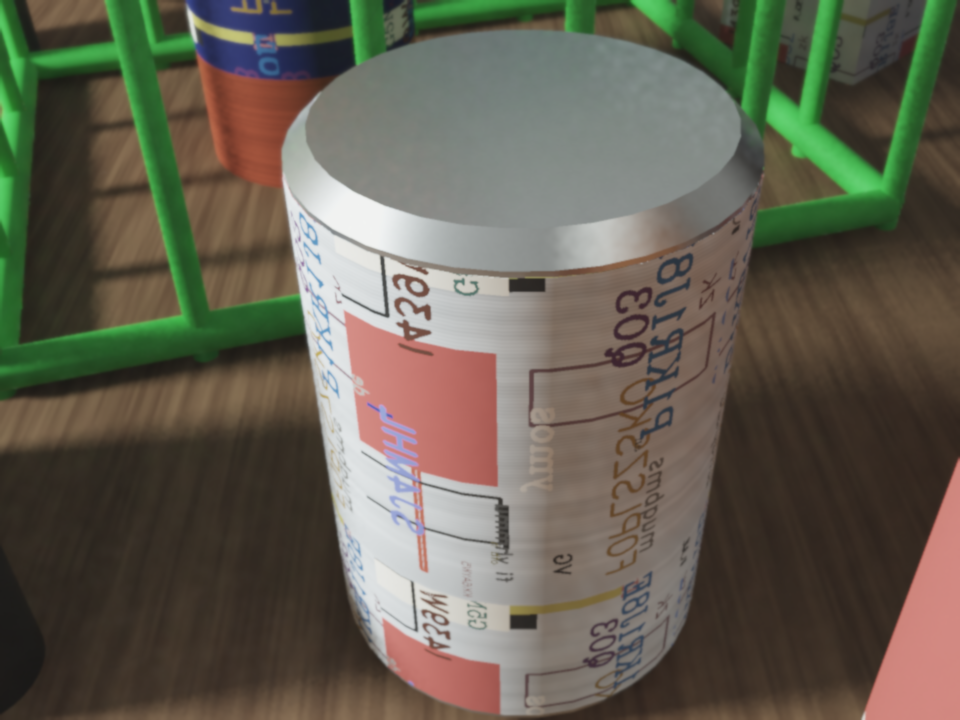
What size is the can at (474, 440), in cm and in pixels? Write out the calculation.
Actual size: about 12.5 cm
Edges: (431, 696), (545, 30)
Size in pixels = sqrt((545 - 431)^2 + (696 - 30)^2) = 676 px
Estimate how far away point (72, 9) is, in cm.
49.9
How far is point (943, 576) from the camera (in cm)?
12.2
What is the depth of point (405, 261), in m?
0.138
